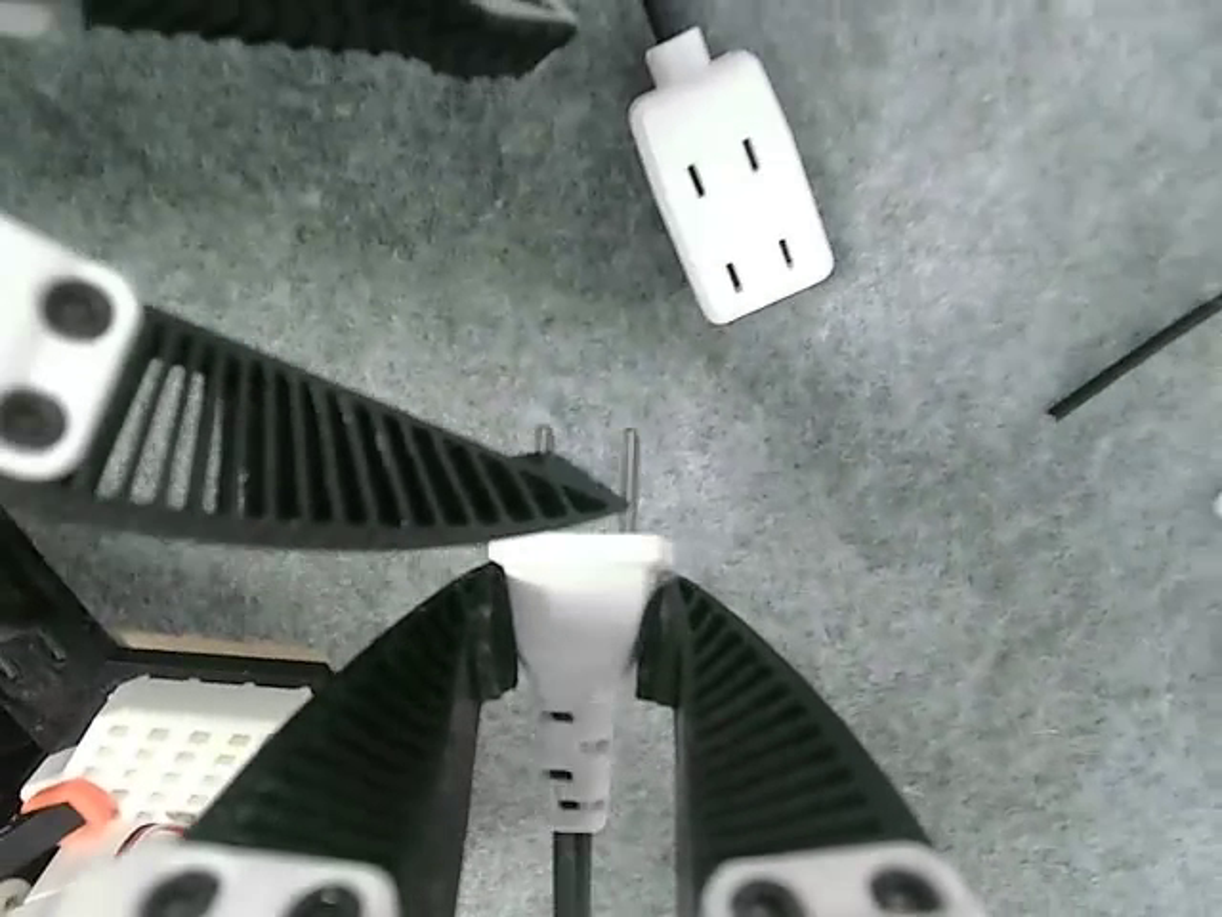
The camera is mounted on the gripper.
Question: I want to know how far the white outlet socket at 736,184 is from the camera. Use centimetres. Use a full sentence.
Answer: Relative to the camera, the white outlet socket at 736,184 sits at a depth of 17.5cm.

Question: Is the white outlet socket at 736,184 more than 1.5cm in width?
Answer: Yes.

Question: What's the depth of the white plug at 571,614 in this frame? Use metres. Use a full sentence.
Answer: Relative to the camera, the white plug at 571,614 sits at a depth of 0.114m.

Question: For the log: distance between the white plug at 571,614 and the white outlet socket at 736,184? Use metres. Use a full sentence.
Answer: Measured in 3D, the distance from the white plug at 571,614 to the white outlet socket at 736,184 is 0.102m.

